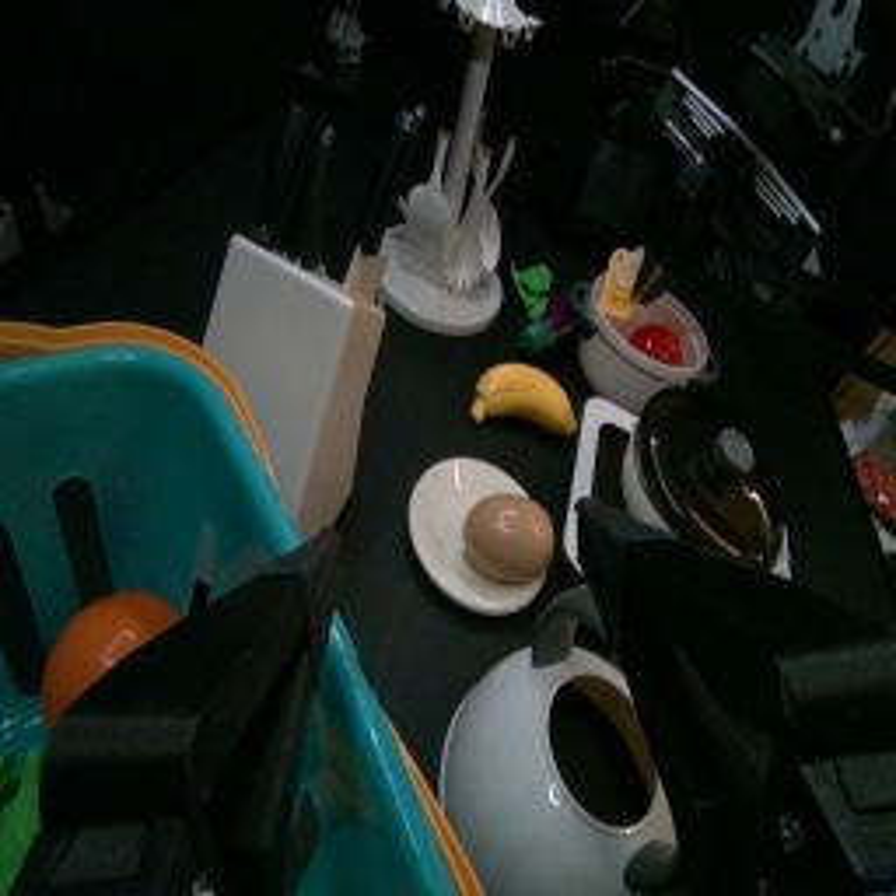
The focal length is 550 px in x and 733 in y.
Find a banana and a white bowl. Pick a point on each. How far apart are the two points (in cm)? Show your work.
Banana: at (530, 393), depth: about 40.3 cm
White bowl: at (614, 369), depth: about 44.1 cm
Offset across the image: about 7.5 cm
Depth offset = 44.1 - 40.3 = 3.8 cm
Distance = sqrt(offset across the image^2 + depth offset^2) = sqrt(7.5^2 + 3.8^2) = 8.4 cm
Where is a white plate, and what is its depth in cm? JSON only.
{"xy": [439, 505], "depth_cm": 34.6}
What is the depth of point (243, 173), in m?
0.51
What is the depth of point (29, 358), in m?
0.18
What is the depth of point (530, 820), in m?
0.20
